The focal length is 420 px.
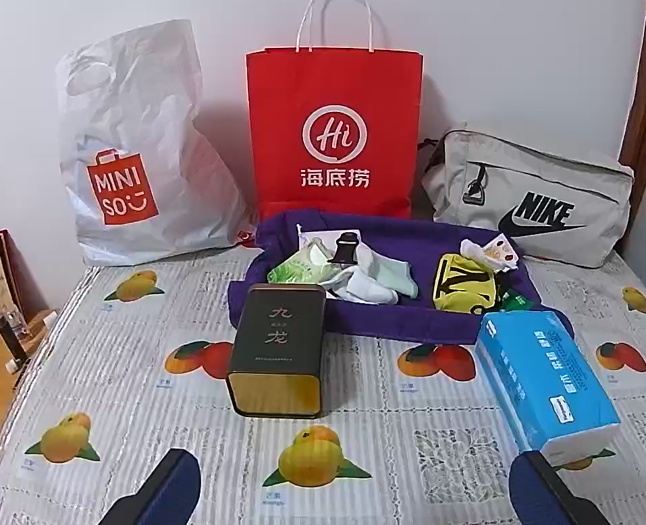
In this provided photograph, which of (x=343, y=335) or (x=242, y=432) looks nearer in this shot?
(x=242, y=432)

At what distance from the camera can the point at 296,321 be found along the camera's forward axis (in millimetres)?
372

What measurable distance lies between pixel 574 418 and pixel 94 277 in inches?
24.58

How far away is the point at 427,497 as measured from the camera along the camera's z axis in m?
0.282

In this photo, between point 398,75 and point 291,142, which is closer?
point 398,75

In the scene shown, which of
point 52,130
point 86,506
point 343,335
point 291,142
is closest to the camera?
point 86,506

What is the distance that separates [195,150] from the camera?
0.502m

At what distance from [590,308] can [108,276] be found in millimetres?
686

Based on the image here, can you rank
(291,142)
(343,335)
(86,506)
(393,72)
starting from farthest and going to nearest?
(291,142)
(393,72)
(343,335)
(86,506)

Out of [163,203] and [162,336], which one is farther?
[163,203]

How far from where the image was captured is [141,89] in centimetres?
42.5

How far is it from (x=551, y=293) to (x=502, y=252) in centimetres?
9.2

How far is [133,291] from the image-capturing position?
51.7 centimetres

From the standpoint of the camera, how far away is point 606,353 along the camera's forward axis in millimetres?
411

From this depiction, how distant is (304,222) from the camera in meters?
0.593

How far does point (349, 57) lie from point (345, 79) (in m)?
0.032

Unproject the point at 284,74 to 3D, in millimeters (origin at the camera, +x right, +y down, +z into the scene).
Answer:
(-53, -249, 504)

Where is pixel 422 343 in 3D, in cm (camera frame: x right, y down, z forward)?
(10.8, 8.6, 43.4)

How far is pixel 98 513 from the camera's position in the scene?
263 millimetres

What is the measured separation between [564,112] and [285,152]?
0.523 metres

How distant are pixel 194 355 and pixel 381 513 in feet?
0.831

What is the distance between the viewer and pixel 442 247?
1.924 feet

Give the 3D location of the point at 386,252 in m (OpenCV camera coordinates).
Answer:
(0.088, -0.015, 0.579)
